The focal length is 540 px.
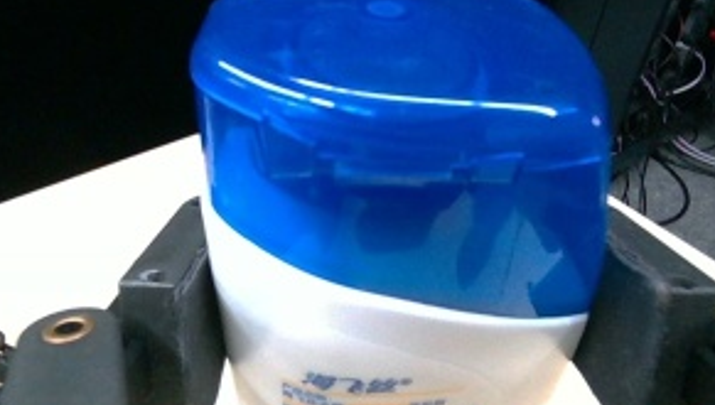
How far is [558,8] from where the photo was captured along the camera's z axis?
1.208 metres

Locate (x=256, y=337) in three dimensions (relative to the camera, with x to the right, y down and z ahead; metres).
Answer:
(-0.014, 0.018, 0.073)

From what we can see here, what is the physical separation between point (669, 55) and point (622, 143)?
26.2cm

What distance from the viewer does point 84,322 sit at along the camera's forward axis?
0.065 metres

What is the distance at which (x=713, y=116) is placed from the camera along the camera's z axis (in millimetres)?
1550

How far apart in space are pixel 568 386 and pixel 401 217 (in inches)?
11.80

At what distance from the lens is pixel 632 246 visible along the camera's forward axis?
78mm

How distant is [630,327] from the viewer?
0.075m

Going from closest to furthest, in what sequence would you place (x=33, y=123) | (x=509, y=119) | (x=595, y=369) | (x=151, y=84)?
(x=509, y=119), (x=595, y=369), (x=33, y=123), (x=151, y=84)

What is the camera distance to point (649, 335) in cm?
7.1

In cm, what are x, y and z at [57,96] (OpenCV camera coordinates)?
(-44.7, -15.8, 77.5)

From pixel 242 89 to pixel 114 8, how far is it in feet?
2.711

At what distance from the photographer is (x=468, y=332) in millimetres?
67

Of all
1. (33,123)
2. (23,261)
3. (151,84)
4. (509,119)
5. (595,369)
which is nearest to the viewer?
(509,119)

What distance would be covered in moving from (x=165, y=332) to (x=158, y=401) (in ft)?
0.037

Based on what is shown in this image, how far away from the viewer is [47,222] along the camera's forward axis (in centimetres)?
39.5

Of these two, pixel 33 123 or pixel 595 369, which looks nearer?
pixel 595 369

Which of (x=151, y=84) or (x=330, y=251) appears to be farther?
(x=151, y=84)

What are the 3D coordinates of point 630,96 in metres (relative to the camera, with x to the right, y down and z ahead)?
(0.618, -0.241, 1.219)

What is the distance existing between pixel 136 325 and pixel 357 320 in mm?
29

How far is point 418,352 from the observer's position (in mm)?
68

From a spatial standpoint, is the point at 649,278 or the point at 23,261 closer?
the point at 649,278
